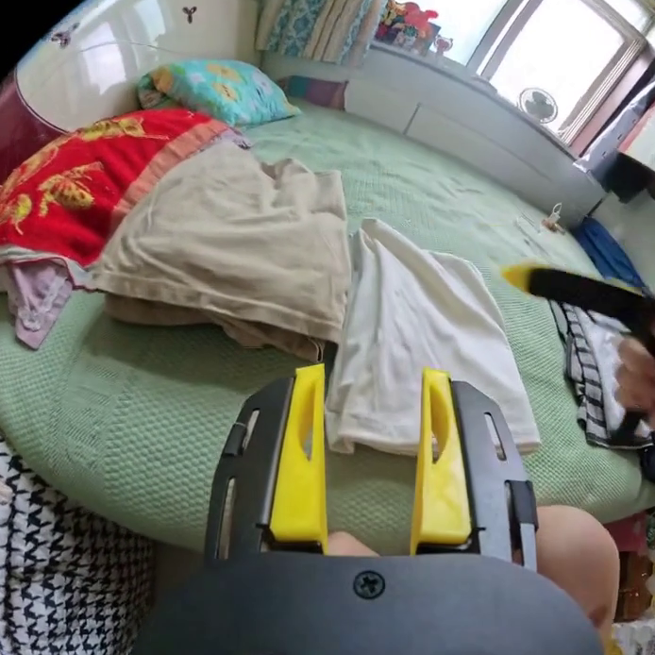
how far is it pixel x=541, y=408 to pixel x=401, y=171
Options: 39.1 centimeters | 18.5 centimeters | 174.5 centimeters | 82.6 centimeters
82.6 centimeters
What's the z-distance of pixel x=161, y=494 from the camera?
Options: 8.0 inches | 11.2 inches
8.0 inches
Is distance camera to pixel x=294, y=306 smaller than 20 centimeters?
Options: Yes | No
No
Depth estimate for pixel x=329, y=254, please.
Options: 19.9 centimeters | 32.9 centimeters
32.9 centimeters
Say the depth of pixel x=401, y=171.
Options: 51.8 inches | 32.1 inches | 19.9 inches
32.1 inches
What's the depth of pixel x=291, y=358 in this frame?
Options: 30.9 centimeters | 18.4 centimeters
30.9 centimeters
